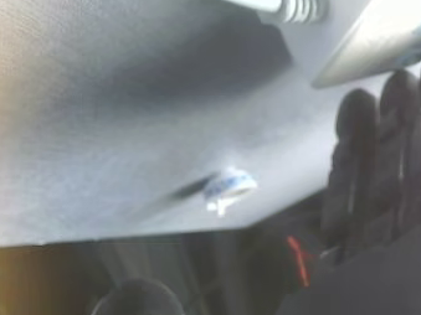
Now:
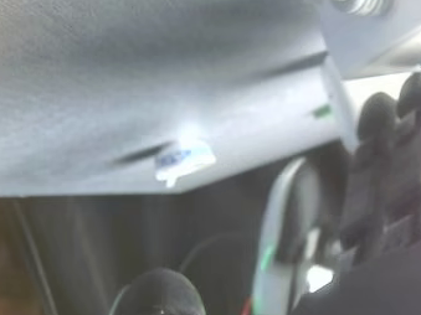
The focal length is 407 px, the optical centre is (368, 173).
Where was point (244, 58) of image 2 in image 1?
[250, 82]
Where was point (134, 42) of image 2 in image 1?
[143, 78]
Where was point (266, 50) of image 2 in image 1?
[268, 70]
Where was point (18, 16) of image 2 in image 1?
[36, 67]
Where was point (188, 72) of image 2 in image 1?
[202, 101]
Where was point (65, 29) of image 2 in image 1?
[78, 73]
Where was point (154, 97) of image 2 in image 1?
[181, 129]
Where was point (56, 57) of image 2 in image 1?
[80, 101]
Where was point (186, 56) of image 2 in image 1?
[195, 86]
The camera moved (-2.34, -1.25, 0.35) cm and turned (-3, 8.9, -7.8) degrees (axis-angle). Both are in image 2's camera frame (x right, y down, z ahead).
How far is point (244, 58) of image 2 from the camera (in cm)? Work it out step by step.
In image 1: (250, 82)
Lens distortion: small
Corrected for the turn = (250, 82) rotated by (3, -8.9, 7.8) degrees = (192, 32)
Disparity in x = 192 - 244 = -52 px
Pixels from centre = 192 - 368 = -176 px
Depth = (focal length * move right - pixels from centre * move ahead) / disparity = (407 * (-2.34) - (-176) * 0.35) / (-52) = (-952.38 - (-61.6)) / (-52) = -890.78 / (-52) = 17.1 cm
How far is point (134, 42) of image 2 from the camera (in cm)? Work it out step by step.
In image 1: (143, 78)
Lens distortion: small
Corrected for the turn = (143, 78) rotated by (3, -8.9, 7.8) degrees = (66, 6)
Disparity in x = 66 - 134 = -68 px
Pixels from centre = 66 - 368 = -302 px
Depth = (focal length * move right - pixels from centre * move ahead) / disparity = (407 * (-2.34) - (-302) * 0.35) / (-68) = (-952.38 - (-105.7)) / (-68) = -846.68 / (-68) = 12.5 cm
